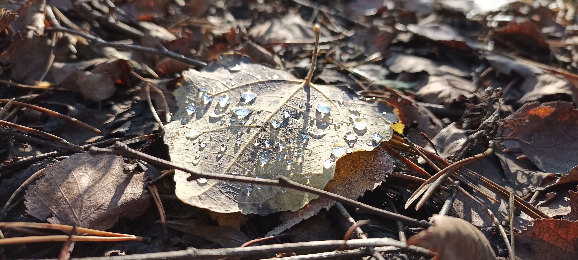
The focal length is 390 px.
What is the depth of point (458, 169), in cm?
11.1
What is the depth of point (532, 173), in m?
0.115
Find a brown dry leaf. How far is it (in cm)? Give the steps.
Pixel: (266, 133)
Edge pixels: (164, 140), (428, 122)
Size in pixels = sqrt((428 - 164)^2 + (140 - 122)^2) = 265 px
Real size ≈ 7.2 cm
Distance = focal length * real size / size in pixels = 390 * 7.2 / 265 = 10.6 cm
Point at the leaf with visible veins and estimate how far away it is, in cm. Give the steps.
Pixel: (88, 192)
Edge pixels: (24, 197), (146, 190)
Size in pixels = sqrt((146 - 24)^2 + (197 - 190)^2) = 122 px
Real size ≈ 3.0 cm
Distance = focal length * real size / size in pixels = 390 * 3.0 / 122 = 9.6 cm
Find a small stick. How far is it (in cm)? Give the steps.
Pixel: (259, 181)
Edge pixels: (92, 148), (430, 225)
Size in pixels = sqrt((430 - 92)^2 + (225 - 148)^2) = 347 px
Real size ≈ 7.6 cm
Distance = focal length * real size / size in pixels = 390 * 7.6 / 347 = 8.5 cm
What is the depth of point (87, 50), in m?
0.144
